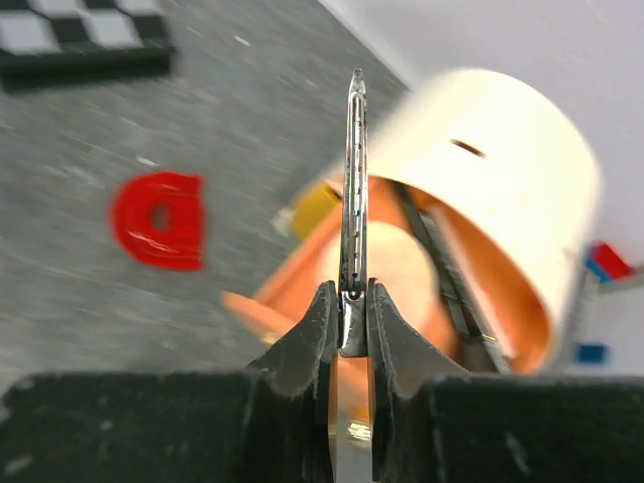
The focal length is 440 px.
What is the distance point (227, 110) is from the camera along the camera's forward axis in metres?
0.503

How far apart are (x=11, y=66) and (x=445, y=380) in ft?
1.571

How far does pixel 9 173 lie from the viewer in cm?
40.0

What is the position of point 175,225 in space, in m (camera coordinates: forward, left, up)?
(0.425, 0.137, 0.015)

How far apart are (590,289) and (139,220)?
0.675 m

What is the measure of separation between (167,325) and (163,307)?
0.017 metres

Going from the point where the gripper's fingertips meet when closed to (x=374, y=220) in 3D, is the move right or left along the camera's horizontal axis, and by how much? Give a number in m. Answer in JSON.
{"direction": "right", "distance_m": 0.027}

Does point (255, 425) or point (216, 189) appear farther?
point (216, 189)

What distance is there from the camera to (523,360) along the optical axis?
31.7 cm

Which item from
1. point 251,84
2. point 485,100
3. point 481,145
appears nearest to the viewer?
point 481,145

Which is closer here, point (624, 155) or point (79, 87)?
point (79, 87)

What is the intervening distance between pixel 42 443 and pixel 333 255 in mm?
257

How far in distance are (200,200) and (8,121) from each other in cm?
17.6

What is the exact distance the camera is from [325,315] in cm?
11.0

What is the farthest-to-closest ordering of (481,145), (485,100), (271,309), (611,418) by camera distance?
(485,100) > (481,145) > (271,309) > (611,418)

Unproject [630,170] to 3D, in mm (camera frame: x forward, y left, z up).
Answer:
(561, -425, 98)

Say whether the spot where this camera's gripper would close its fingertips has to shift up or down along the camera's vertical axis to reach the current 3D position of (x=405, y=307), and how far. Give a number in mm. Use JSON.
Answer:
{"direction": "down", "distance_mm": 28}

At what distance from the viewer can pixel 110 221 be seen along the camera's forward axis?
0.420 meters

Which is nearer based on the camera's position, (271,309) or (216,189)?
(271,309)

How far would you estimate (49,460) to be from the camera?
32mm

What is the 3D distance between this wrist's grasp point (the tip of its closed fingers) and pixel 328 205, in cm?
18.3

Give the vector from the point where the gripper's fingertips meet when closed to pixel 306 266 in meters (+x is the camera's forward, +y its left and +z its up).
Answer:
(0.130, 0.021, 0.002)

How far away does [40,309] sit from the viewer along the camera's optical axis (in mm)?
380

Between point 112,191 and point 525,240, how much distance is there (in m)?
0.368

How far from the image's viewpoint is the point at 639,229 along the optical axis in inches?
24.31

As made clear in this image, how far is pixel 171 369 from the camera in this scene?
0.404 meters

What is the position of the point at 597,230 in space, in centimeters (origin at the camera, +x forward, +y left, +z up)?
(66.4, -44.6, 1.7)
